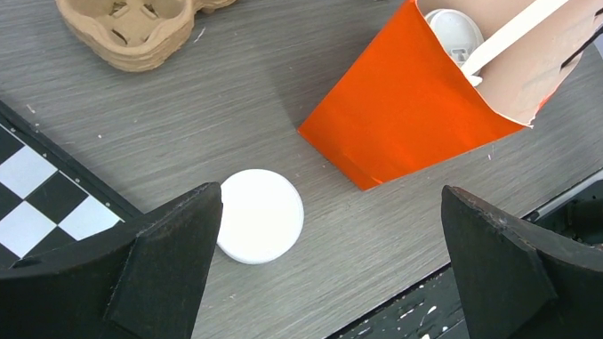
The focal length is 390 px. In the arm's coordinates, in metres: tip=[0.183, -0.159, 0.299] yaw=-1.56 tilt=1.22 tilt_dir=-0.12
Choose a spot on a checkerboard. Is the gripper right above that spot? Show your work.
Checkerboard: pixel (29, 207)
Where the gripper would land: (247, 244)
Error right in the picture ≈ -0.190 m
Error up in the picture ≈ 0.027 m
Picture right, in the arm's axes = (cos(yaw), sin(yaw)) = (cos(-1.56), sin(-1.56)) = (0.011, -1.000)
Picture up, in the arm's axes = (-sin(yaw), cos(yaw)) = (1.000, 0.011)
Move = error right × picture right + error up × picture up = -0.190 × (0.011, -1.000) + 0.027 × (1.000, 0.011) = (0.025, 0.190) m
New position = tip + move = (0.183, -0.159) + (0.025, 0.190) = (0.208, 0.031) m
Distance to move = √(0.025² + 0.190²) = 0.192 m
Lined up (within 0.02 m)? 0.192 ≥ 0.02, so no
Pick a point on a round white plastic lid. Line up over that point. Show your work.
Round white plastic lid: pixel (262, 205)
Where the gripper would land: (247, 244)
Error right in the picture ≈ 0.012 m
Error up in the picture ≈ 0.038 m
Picture right, in the arm's axes = (cos(yaw), sin(yaw)) = (cos(-1.56), sin(-1.56)) = (0.011, -1.000)
Picture up, in the arm's axes = (-sin(yaw), cos(yaw)) = (1.000, 0.011)
Move = error right × picture right + error up × picture up = 0.012 × (0.011, -1.000) + 0.038 × (1.000, 0.011) = (0.038, -0.012) m
New position = tip + move = (0.183, -0.159) + (0.038, -0.012) = (0.221, -0.171) m
Distance to move = √(0.038² + (-0.012)²) = 0.040 m
Lined up already (within 0.02 m)? 0.040 ≥ 0.02, so no
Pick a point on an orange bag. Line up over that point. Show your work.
Orange bag: pixel (404, 114)
Where the gripper would land: (247, 244)
Error right in the picture ≈ 0.100 m
Error up in the picture ≈ 0.093 m
Picture right, in the arm's axes = (cos(yaw), sin(yaw)) = (cos(-1.56), sin(-1.56)) = (0.011, -1.000)
Picture up, in the arm's axes = (-sin(yaw), cos(yaw)) = (1.000, 0.011)
Move = error right × picture right + error up × picture up = 0.100 × (0.011, -1.000) + 0.093 × (1.000, 0.011) = (0.094, -0.099) m
New position = tip + move = (0.183, -0.159) + (0.094, -0.099) = (0.277, -0.258) m
Distance to move = √(0.094² + (-0.099)²) = 0.137 m
Lined up already (within 0.02 m)? 0.137 ≥ 0.02, so no
